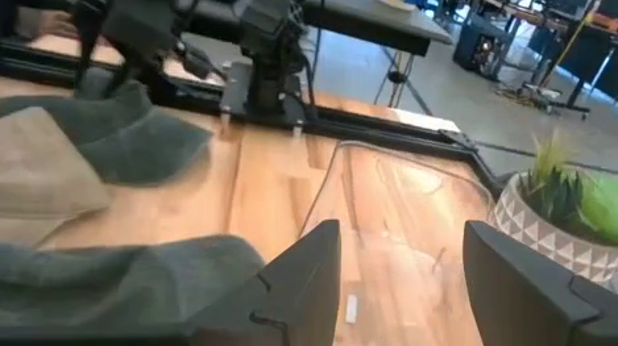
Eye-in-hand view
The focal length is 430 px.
Moving sideways at a steady speed, the plant seen at (575,211) would exit the picture slowest by heading which way, right or left? -> left
In the camera's view, which direction should the gripper travel to get farther from the plant seen at (575,211), right or left? -> left
